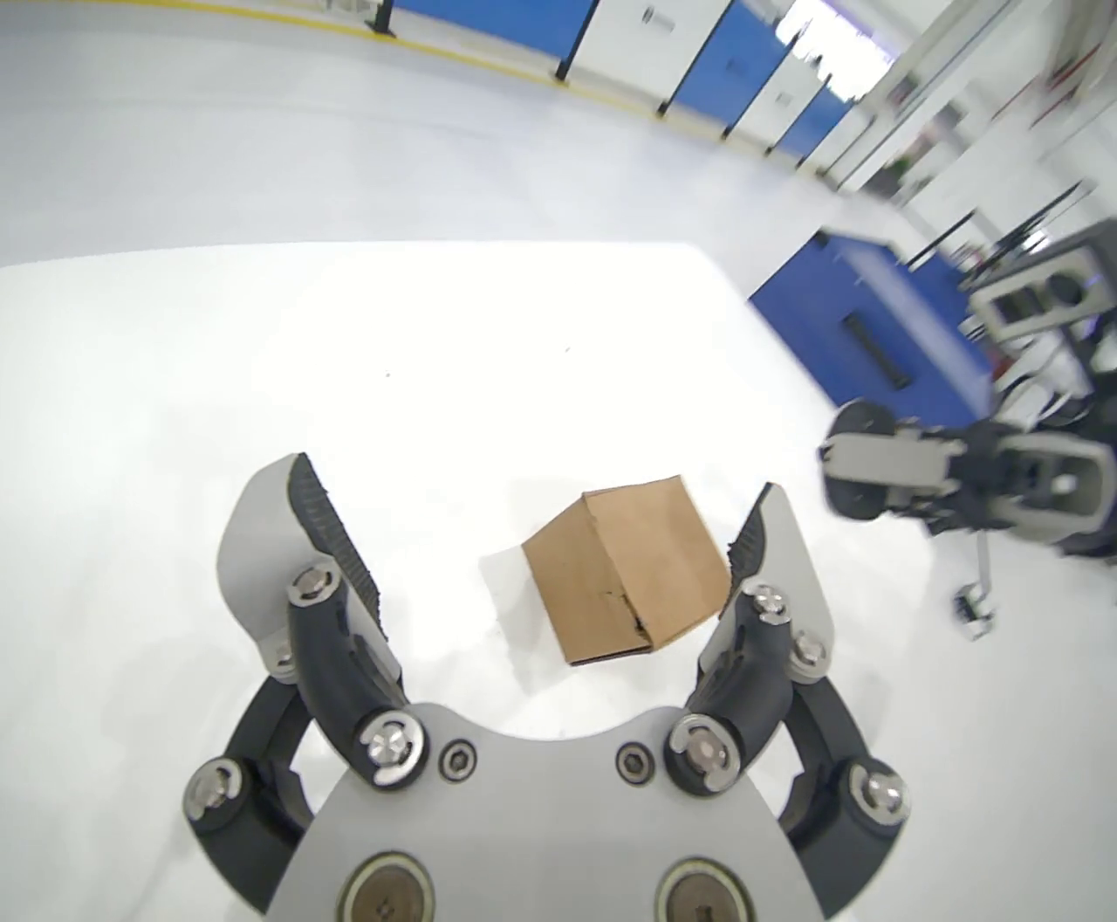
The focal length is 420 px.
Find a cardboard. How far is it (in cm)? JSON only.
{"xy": [626, 567], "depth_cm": 21.4}
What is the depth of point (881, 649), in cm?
41.0
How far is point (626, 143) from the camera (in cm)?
280.0
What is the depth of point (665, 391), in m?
0.44
